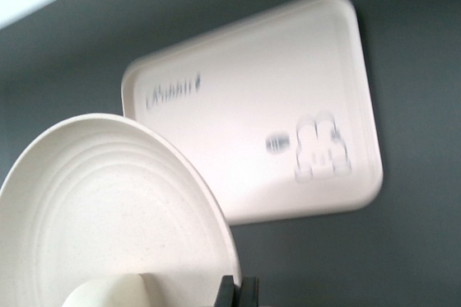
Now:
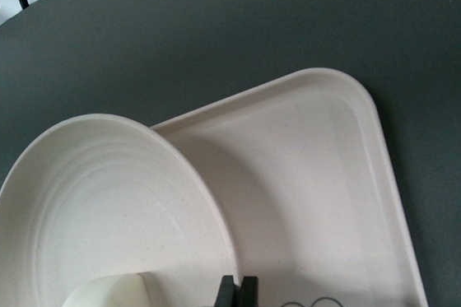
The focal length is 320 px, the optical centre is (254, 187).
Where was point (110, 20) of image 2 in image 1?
out of view
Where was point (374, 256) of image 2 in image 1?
[347, 91]
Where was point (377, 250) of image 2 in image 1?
[348, 88]
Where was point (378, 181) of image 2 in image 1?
[351, 54]
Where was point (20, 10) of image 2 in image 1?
out of view
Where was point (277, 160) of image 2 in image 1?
[300, 46]
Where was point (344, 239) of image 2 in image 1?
[332, 84]
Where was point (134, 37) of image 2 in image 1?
out of view
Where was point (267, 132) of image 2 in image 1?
[295, 31]
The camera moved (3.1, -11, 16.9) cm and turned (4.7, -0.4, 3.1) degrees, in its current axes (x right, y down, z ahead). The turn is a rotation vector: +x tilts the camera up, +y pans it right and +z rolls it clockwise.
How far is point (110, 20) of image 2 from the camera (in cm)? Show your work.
In image 1: out of view, so can't triangulate
Depth by eye ≈ 24.8 cm
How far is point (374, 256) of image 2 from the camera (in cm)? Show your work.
In image 1: (347, 91)
Lens distortion: small
Without the rotation = (347, 91) rotated by (-4.7, 0.4, -3.1) degrees = (343, 114)
Parallax in y = 114 - 256 = -142 px
Pixels from centre = 114 - 187 = -73 px
Depth = (focal length × move down - pixels from centre × move ahead) / parallax = (320 × (-11) - (-73) × 16.9) / (-142) = (-3520 - (-1233.7)) / (-142) = -2286.3 / (-142) = 16.1 cm
